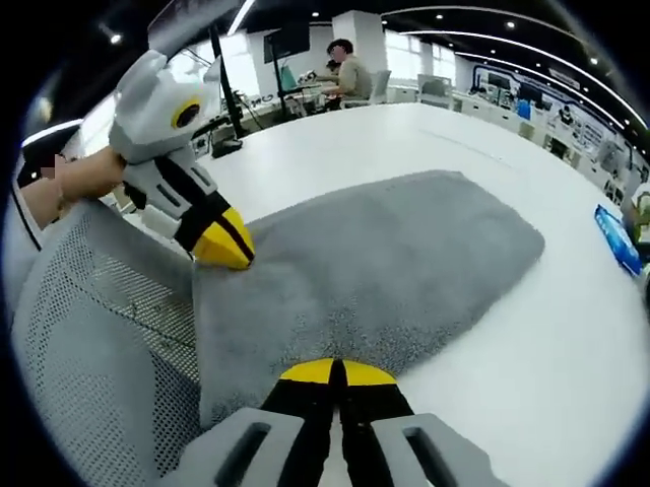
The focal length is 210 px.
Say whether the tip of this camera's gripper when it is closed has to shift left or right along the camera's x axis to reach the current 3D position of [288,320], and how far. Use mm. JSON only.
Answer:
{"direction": "left", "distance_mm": 41}

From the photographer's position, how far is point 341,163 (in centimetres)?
32.9

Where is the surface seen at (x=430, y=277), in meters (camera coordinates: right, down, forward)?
(0.070, 0.013, 0.146)

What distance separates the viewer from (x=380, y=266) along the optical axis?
0.515ft

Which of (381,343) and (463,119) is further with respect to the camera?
(463,119)

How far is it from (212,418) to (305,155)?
41.5cm

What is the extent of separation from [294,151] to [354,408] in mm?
452

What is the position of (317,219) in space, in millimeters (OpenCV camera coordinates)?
(-16, -38, 202)

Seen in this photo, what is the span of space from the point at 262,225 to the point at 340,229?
8.3 centimetres

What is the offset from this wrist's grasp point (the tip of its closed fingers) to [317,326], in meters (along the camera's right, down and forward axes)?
(-0.022, -0.013, 0.002)

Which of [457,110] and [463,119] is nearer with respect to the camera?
[463,119]

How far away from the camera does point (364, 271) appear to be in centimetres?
15.5

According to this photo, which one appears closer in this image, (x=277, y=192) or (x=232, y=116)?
(x=277, y=192)

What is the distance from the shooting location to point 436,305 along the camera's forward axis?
131 millimetres

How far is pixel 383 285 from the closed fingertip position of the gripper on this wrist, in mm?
47

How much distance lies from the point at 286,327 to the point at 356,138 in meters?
0.442

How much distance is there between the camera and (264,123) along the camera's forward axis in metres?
1.669

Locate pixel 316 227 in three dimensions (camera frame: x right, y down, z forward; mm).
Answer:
(-16, -29, 195)

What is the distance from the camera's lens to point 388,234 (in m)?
0.179

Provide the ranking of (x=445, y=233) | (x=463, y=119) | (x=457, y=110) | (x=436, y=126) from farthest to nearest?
(x=457, y=110), (x=463, y=119), (x=436, y=126), (x=445, y=233)

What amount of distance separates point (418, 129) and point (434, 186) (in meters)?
0.382

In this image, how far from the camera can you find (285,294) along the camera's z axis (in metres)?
0.149

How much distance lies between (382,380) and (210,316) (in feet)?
0.432

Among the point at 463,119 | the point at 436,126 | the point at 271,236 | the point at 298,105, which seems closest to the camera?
the point at 271,236

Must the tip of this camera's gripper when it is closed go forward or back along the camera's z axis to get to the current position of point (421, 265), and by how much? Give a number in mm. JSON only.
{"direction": "forward", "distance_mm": 26}

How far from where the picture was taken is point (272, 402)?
0.208ft

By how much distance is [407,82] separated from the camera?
3.189 metres
